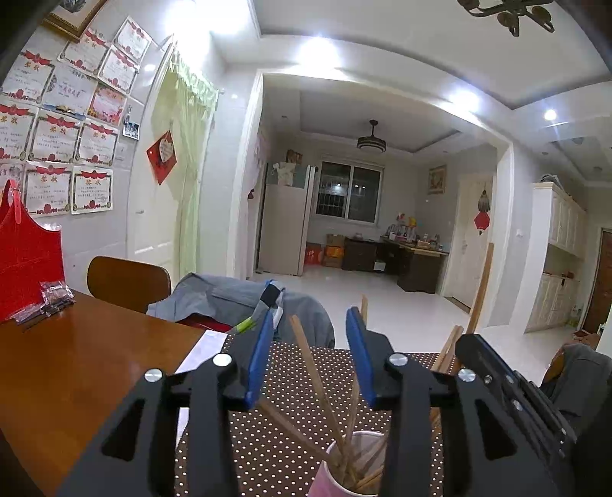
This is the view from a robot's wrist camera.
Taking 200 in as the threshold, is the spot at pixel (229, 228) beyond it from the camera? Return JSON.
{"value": false}
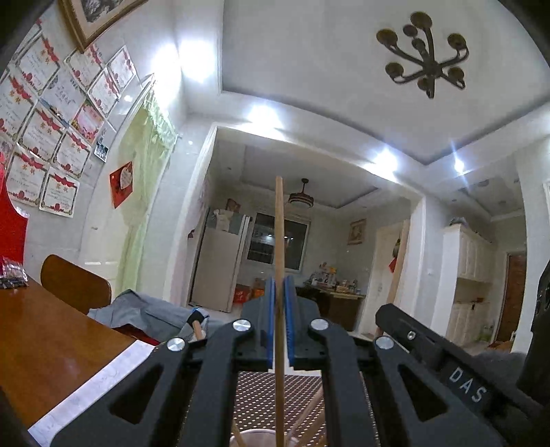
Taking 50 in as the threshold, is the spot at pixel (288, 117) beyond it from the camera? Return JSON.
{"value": true}
